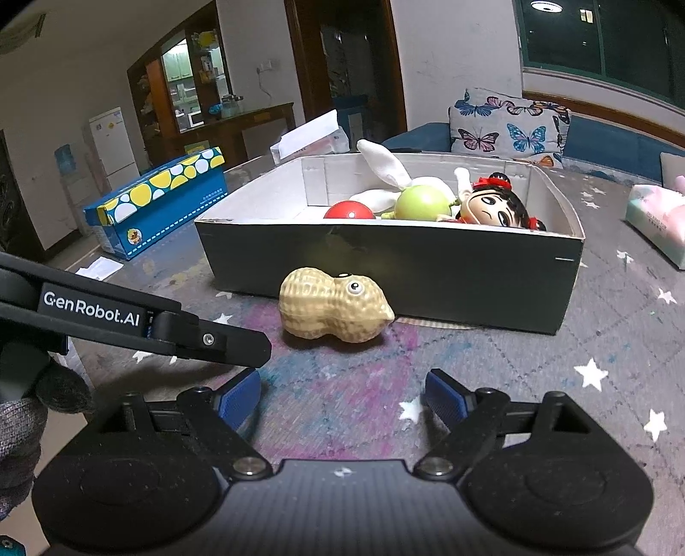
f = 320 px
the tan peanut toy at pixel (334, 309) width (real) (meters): 0.037
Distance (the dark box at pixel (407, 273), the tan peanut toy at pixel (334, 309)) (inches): 2.0
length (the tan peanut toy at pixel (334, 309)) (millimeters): 70
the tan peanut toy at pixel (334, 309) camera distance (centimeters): 18.7
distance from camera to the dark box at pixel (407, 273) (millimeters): 195
